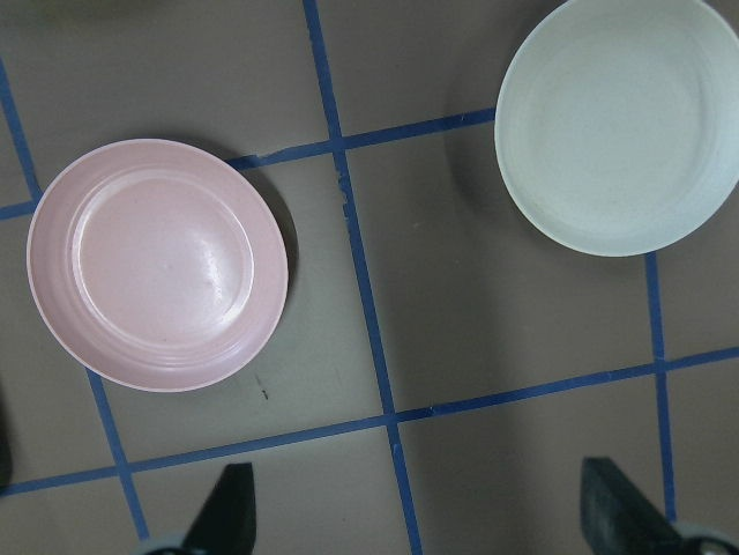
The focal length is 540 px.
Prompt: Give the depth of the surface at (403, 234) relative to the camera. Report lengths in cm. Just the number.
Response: 44.6

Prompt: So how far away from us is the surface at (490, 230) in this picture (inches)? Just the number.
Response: 17.6

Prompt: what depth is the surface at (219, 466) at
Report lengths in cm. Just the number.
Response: 48.6

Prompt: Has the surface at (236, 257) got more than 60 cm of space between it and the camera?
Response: no

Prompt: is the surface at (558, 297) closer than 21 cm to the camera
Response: no

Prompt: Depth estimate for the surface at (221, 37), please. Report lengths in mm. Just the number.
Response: 411

